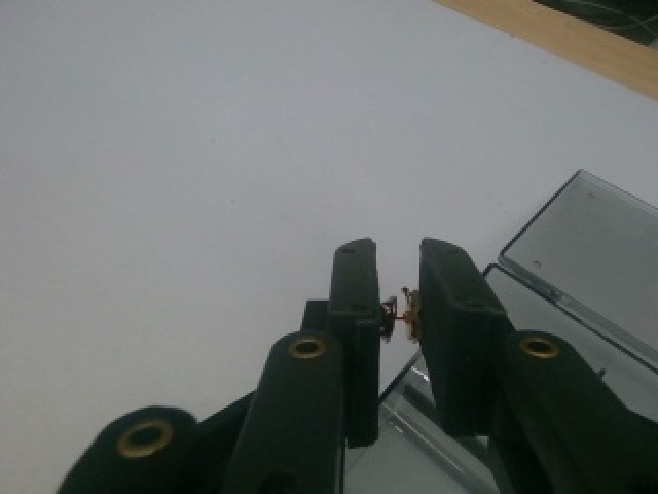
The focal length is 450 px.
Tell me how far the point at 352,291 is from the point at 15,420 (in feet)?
0.668

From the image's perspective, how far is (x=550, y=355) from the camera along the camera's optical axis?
65 millimetres

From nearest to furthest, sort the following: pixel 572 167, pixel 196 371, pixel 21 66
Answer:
pixel 196 371 → pixel 572 167 → pixel 21 66

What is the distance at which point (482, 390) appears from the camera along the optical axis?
0.074 metres

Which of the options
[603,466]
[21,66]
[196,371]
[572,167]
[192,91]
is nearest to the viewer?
[603,466]

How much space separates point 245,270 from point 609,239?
20.4cm

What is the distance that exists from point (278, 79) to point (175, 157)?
0.101 m

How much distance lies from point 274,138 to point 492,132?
0.146 m

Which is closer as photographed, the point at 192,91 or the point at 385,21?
the point at 192,91

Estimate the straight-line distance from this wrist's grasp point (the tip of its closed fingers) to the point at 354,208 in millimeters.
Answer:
155

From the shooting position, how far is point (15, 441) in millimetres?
201

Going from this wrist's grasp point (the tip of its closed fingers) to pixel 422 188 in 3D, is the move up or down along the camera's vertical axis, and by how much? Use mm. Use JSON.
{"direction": "up", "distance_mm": 42}

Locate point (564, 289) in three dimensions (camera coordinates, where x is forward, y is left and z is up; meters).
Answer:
(0.228, -0.124, -0.022)

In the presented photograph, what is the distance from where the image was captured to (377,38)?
0.362 meters

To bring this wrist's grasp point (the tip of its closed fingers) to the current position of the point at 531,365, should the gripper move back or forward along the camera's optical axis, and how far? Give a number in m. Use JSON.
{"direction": "back", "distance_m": 0.049}

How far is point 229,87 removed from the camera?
1.093 feet

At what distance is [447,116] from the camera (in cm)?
30.7

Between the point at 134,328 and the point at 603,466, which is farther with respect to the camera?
the point at 134,328

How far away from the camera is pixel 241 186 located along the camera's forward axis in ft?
0.913

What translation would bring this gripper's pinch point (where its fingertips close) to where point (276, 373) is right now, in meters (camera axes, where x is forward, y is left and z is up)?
(-0.048, 0.021, -0.011)

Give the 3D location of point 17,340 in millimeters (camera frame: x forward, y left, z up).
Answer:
(227, 154, -46)

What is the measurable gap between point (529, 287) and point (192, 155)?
0.721ft

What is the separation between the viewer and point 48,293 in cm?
24.2

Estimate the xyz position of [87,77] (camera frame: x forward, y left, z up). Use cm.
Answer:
(34.7, 18.4, 13.0)

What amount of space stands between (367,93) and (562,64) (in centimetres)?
15.4

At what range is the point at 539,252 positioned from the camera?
0.242 meters

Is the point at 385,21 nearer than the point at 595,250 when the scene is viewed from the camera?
No
